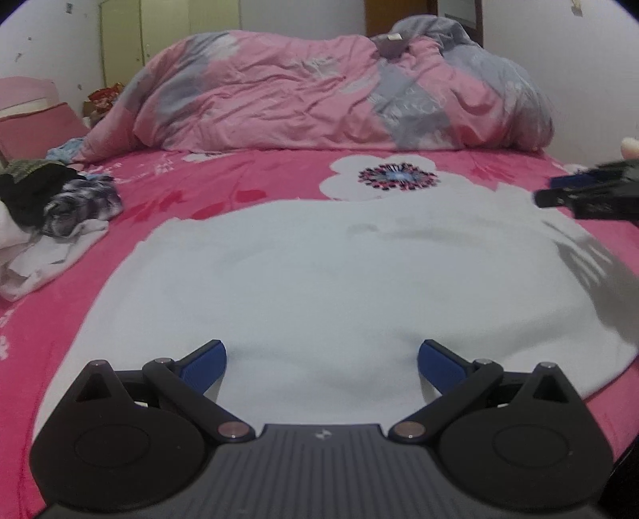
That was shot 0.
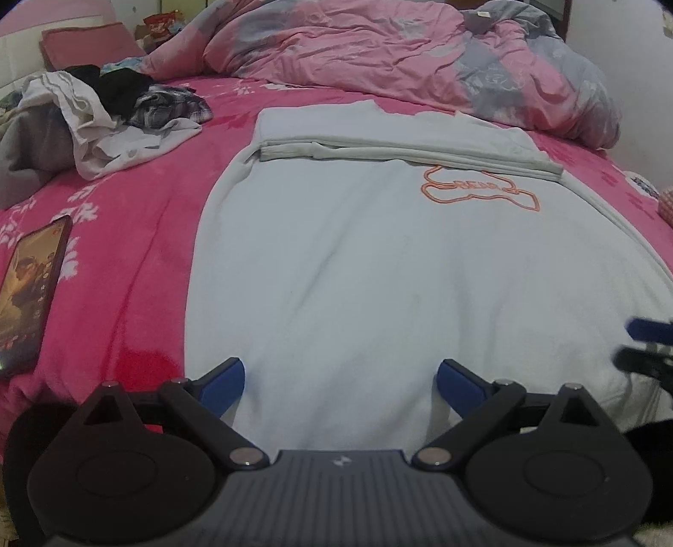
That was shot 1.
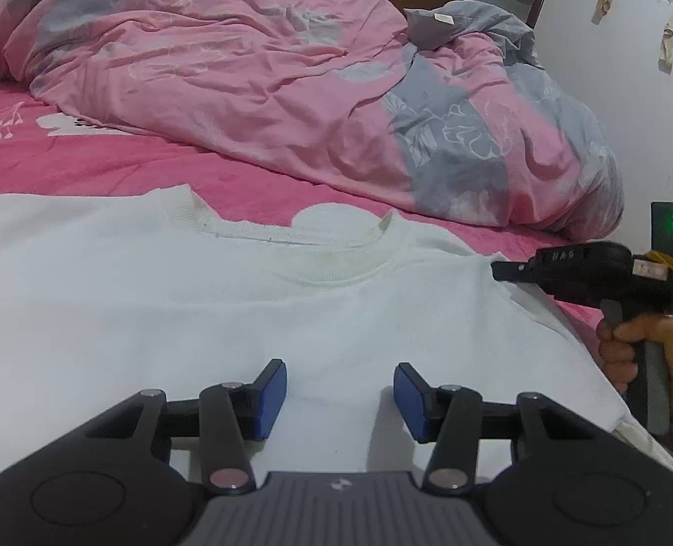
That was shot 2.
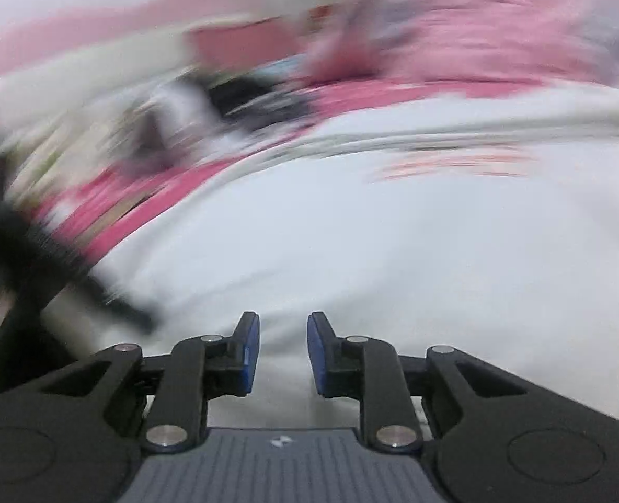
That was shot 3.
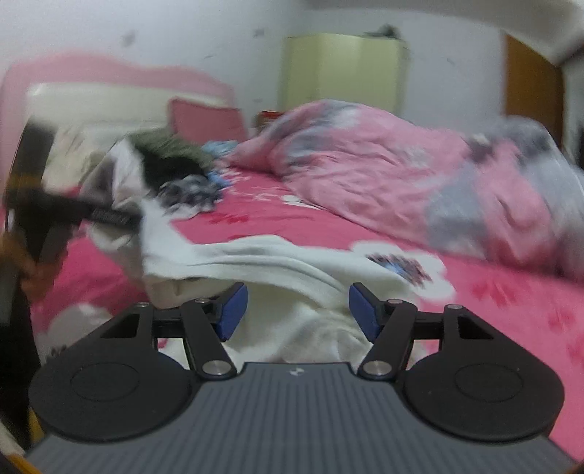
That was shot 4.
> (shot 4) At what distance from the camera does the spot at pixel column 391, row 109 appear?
200.7 cm.
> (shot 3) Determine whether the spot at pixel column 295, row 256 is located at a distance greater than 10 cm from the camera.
Yes.
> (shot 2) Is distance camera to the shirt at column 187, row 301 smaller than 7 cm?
No.
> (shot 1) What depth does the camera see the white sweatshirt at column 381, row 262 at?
20.2 cm.
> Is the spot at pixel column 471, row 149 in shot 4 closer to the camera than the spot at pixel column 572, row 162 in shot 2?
No.
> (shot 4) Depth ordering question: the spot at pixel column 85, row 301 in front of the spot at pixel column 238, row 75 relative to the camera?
Yes.
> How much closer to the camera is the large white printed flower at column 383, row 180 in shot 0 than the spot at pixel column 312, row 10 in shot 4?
193.6 cm.
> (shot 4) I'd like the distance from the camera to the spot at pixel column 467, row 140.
73.6 cm.
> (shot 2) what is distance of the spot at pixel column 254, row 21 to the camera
50.1 cm.
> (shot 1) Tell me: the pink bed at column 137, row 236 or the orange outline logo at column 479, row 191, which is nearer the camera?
The pink bed.
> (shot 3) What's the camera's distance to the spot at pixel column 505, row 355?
14.7 cm.
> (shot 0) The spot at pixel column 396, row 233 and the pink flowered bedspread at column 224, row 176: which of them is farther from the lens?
The pink flowered bedspread at column 224, row 176.
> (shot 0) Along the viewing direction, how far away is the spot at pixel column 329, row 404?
13.2 cm.
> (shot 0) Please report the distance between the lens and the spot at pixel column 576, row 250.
22.4 cm.
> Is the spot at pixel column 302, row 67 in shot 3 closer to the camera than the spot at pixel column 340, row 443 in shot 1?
No.
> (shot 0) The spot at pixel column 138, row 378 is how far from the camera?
8.2 cm.
